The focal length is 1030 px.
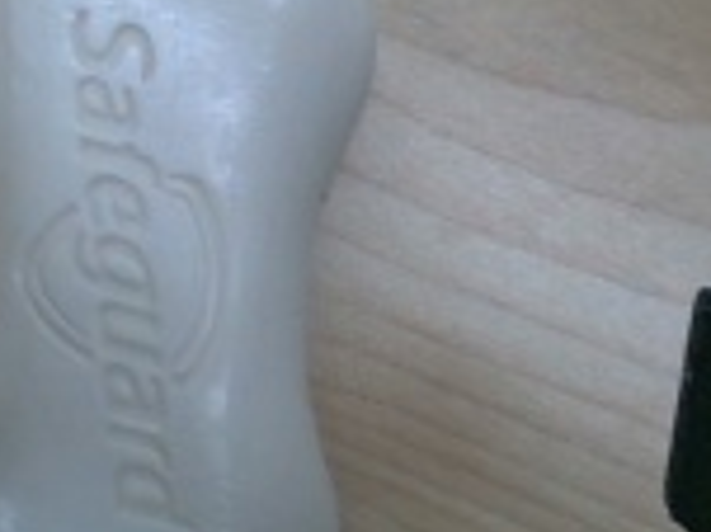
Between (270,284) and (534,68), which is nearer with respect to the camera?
(270,284)

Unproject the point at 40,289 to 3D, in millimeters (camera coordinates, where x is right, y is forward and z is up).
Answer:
(-35, 111, -3)

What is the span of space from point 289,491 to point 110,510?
0.021 metres

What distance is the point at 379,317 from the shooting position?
0.143 m

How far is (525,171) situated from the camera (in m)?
0.146

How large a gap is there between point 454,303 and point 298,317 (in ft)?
0.098

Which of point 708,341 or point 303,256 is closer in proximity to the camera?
point 708,341

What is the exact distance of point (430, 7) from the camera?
147 millimetres

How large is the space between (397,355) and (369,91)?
36 millimetres

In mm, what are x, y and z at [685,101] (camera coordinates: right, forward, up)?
(45, 149, 23)

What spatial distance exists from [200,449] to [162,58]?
44 millimetres

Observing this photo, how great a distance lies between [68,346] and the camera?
111 millimetres

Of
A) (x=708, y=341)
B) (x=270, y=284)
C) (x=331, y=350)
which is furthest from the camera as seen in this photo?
(x=331, y=350)

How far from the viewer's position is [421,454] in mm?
142

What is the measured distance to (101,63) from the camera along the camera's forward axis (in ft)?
0.371

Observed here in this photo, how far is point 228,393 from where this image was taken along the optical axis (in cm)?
11.3

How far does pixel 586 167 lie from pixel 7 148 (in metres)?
0.079

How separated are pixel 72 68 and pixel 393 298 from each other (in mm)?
55

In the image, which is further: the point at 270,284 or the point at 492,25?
the point at 492,25

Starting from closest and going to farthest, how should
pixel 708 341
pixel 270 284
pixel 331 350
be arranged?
pixel 708 341 → pixel 270 284 → pixel 331 350

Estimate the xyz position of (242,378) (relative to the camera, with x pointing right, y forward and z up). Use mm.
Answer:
(-13, 114, -13)

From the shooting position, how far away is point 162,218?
0.112m

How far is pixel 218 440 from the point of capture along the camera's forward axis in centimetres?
11.3
